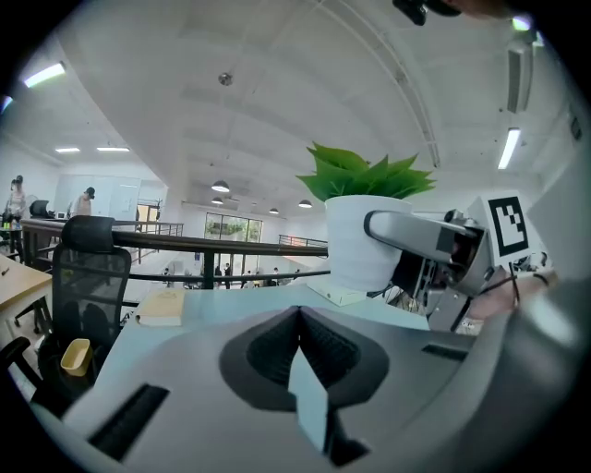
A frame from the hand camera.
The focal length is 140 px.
### Is the separation between point <275, 260> and the camera under 20 ft? Answer yes or no.
no

### Given point <265, 182> and point <379, 145>, return the one closer to the camera. Use a full sentence.
Between point <379, 145> and point <265, 182>, the nearer to the camera turns out to be point <379, 145>.

### Tell me: point <267, 174> or point <211, 118>, which is nearer the camera? Use a full sentence.
Point <267, 174> and point <211, 118> differ in depth, and the closer of them is point <211, 118>.

### From this vantage point, how far off is point <230, 132>? Measure in feet. Use a full sentence.
From the look of it, point <230, 132> is 9.8 ft from the camera.

